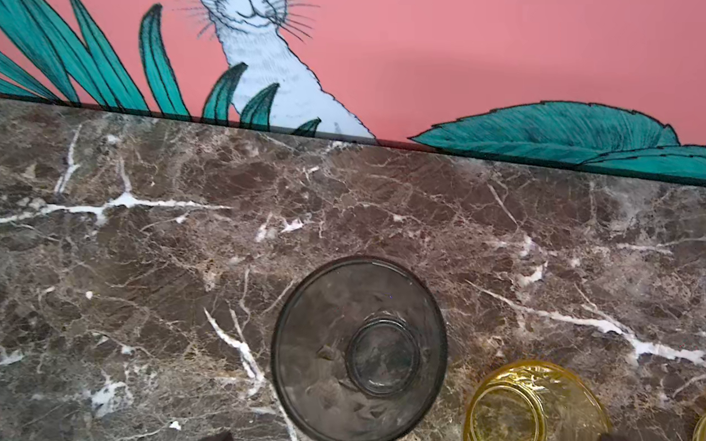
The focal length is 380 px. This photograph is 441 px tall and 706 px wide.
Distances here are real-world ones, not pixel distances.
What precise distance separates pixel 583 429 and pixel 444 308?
135 mm

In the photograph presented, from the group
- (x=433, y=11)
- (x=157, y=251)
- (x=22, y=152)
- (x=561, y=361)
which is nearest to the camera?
(x=433, y=11)

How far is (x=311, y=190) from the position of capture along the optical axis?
0.365 m

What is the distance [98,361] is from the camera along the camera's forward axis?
344 mm

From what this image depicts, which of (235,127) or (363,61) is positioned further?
(235,127)

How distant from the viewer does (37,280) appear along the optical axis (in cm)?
37.9

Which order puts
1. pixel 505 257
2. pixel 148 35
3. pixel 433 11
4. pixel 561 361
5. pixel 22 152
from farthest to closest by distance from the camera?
pixel 22 152 > pixel 148 35 > pixel 505 257 > pixel 561 361 > pixel 433 11

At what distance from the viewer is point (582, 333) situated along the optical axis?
0.281 meters

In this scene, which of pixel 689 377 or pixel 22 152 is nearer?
pixel 689 377

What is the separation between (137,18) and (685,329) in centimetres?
49.2

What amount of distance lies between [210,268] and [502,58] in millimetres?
292

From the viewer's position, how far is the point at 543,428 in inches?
10.30

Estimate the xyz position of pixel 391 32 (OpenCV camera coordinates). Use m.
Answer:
(0.029, -0.125, 0.274)

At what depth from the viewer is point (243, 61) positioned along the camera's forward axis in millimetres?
340

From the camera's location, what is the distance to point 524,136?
0.333 metres

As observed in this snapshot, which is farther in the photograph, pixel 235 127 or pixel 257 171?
pixel 235 127

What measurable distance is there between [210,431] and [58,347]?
0.499 ft

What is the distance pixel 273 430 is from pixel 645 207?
0.366 m

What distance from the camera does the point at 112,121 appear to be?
42.6 cm

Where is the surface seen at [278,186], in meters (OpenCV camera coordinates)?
(-0.067, -0.028, 0.372)

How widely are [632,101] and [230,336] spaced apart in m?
0.370

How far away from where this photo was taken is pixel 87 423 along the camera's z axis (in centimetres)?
32.8

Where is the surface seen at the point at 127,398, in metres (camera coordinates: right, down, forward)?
(-0.178, 0.136, 0.329)
